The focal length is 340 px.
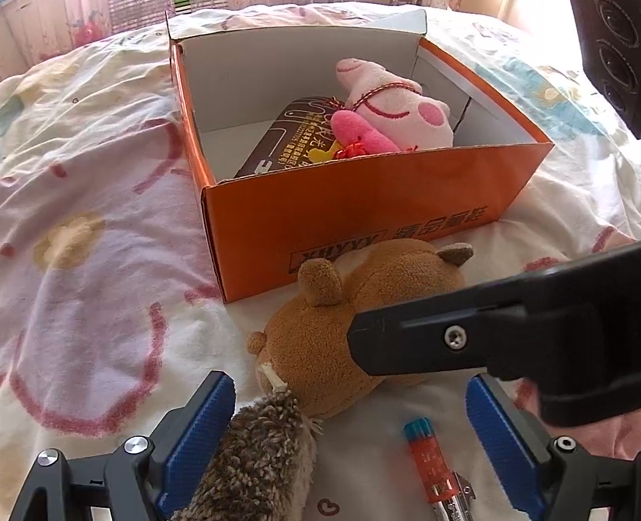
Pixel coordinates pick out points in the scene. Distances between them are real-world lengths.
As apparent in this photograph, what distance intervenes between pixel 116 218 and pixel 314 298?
16.5 cm

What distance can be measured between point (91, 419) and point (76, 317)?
6.2 centimetres

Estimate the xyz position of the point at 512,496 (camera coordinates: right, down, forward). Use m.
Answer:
(0.048, 0.061, 0.061)

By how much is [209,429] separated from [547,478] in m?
0.093

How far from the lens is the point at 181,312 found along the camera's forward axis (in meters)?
0.174

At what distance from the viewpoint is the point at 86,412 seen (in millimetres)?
128

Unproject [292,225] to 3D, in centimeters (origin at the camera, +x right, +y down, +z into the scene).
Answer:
(-1.3, -1.6, 15.1)

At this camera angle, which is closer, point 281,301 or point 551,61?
point 281,301

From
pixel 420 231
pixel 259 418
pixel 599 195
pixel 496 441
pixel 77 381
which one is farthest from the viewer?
pixel 599 195

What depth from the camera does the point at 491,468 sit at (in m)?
0.129

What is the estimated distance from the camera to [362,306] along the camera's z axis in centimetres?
12.5

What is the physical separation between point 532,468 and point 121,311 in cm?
19.8

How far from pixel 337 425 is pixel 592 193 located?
0.324 m

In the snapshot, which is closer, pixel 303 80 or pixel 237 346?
pixel 237 346

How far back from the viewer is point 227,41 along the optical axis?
0.678ft

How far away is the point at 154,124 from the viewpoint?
0.826ft

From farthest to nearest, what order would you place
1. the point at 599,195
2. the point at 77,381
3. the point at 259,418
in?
1. the point at 599,195
2. the point at 77,381
3. the point at 259,418

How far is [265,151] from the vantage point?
20.2 cm

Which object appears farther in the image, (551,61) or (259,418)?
(551,61)

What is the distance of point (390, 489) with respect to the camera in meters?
0.125

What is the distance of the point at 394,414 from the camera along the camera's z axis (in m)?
0.147

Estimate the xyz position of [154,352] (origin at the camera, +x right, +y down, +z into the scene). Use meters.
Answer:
(-0.088, 0.046, 0.159)
